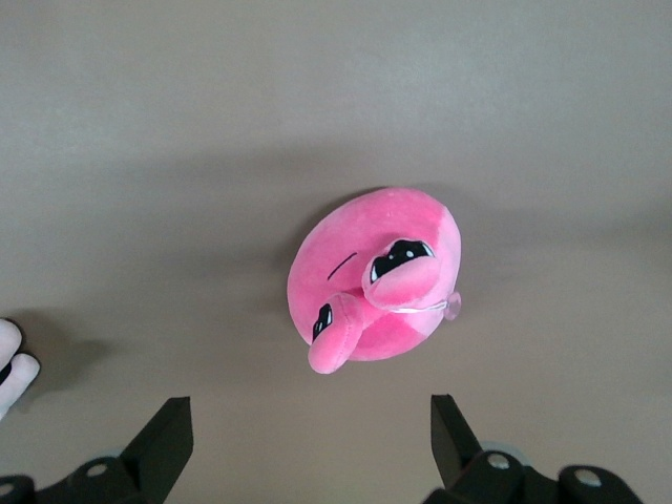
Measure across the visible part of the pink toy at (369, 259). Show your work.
True size ≈ 14.9 cm
Edges: (349, 202), (402, 352)
Apparent size = √((402 − 349)² + (352 − 202)²) = 159 px
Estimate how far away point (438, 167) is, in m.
0.44
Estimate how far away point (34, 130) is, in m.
0.45
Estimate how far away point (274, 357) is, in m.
0.52
